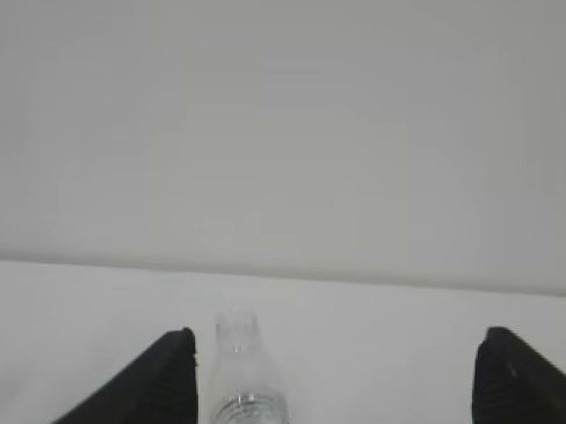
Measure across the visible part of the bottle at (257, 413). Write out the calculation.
True size ≈ 5.5 cm
Endpoints: (210, 419), (287, 410)
Size in the image = √((287 - 210)² + (419 - 410)²) = 78 px
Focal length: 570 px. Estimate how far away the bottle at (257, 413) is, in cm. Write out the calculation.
Distance = focal length × true size / size in the image = 570 × 5.5 / 78 = 40.2 cm
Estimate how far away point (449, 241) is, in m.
0.69
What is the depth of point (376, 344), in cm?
61.5
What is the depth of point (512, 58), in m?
0.56
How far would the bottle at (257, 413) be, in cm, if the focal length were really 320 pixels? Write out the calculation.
Distance = focal length × true size / size in the image = 320 × 5.5 / 78 = 22.6 cm
